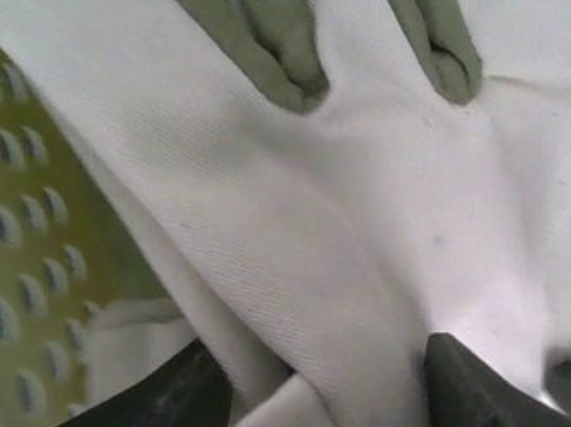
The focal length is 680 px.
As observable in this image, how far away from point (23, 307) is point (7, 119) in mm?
38

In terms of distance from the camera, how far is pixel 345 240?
0.422 ft

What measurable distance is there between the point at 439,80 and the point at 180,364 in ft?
0.23

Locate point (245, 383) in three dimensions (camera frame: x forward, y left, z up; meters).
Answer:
(0.128, 0.007, -0.032)

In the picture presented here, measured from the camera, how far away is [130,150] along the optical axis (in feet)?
0.38

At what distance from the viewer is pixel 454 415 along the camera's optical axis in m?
0.11

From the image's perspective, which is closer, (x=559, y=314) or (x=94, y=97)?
(x=94, y=97)

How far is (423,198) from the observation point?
0.443ft

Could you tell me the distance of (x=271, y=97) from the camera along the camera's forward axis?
12.5 cm

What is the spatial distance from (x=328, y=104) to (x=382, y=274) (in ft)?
0.12

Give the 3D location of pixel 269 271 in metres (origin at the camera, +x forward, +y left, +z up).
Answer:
(0.120, 0.003, -0.010)

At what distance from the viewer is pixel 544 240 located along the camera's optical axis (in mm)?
138

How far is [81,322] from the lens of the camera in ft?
0.50

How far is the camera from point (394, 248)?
0.446ft

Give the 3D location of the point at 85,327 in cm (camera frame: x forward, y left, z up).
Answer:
(15.2, 4.4, -2.6)

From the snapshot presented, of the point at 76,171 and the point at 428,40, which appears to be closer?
the point at 428,40

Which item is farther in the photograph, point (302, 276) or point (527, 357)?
point (527, 357)

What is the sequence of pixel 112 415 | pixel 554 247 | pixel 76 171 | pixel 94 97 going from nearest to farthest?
pixel 112 415 → pixel 94 97 → pixel 554 247 → pixel 76 171

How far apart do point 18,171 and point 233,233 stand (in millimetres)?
52

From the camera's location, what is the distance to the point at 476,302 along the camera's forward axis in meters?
0.14

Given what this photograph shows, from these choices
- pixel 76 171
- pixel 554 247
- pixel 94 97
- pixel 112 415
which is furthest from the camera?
pixel 76 171

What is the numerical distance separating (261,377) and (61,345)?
1.75 inches
